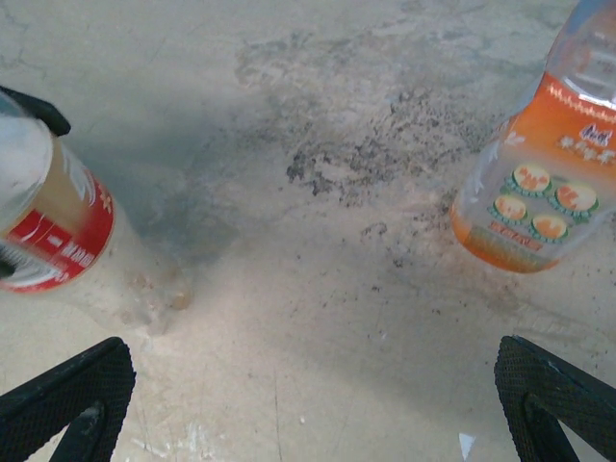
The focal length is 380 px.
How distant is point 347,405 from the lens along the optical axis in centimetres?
23.6

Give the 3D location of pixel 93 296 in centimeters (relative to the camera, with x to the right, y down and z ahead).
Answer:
(-10.4, 3.3, 18.2)

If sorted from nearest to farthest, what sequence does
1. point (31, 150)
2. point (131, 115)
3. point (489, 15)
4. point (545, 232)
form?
point (31, 150) → point (545, 232) → point (131, 115) → point (489, 15)

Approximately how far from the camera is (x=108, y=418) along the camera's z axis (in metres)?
0.085

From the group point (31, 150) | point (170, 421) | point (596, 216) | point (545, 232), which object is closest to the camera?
point (31, 150)

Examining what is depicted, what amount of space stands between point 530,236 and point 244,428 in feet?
0.676

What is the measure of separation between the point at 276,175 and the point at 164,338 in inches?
6.14

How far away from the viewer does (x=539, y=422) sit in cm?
8.1

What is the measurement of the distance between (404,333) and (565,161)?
5.64 inches

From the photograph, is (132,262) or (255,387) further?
(255,387)

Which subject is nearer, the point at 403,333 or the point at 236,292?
the point at 403,333

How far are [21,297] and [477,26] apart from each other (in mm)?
497

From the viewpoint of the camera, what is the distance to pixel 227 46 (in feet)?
1.361

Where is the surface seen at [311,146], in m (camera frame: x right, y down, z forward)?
(0.003, -0.073, 0.338)

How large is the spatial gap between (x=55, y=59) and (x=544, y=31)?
21.19 inches

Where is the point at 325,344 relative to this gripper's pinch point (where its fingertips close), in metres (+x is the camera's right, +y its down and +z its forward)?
(0.010, 0.045, 0.159)

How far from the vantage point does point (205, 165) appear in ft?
1.107

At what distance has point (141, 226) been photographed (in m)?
0.311

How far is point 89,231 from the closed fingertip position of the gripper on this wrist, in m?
0.115

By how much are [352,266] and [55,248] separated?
0.189 metres

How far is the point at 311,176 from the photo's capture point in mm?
322

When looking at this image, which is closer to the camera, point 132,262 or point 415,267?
point 132,262

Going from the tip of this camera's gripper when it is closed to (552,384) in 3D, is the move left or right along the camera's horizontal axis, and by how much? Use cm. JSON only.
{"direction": "right", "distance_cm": 4.6}

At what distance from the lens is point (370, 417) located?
0.760ft

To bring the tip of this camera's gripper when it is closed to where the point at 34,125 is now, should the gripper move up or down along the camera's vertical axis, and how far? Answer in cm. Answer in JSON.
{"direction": "up", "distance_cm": 7.1}

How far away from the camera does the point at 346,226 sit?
296mm

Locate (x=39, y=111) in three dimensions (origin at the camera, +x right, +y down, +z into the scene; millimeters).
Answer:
(-105, -46, 146)
